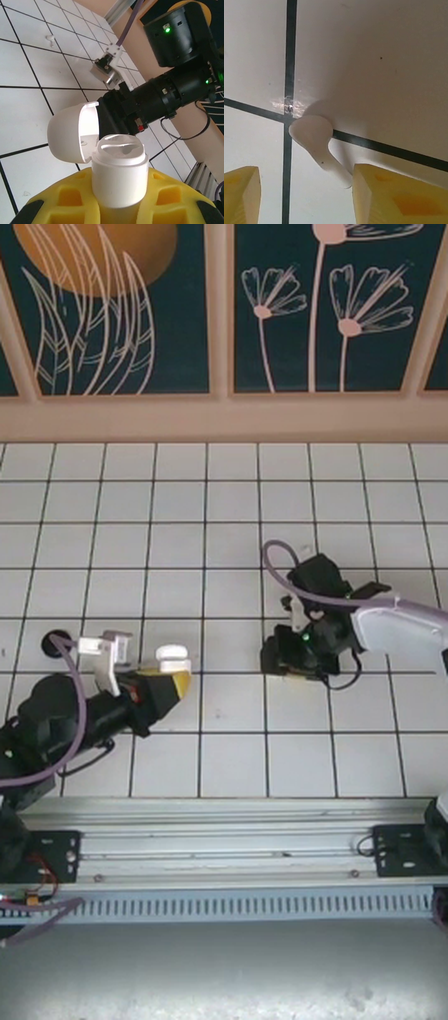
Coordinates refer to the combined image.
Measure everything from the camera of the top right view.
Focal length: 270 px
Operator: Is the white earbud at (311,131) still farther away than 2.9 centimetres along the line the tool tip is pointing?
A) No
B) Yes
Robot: A)
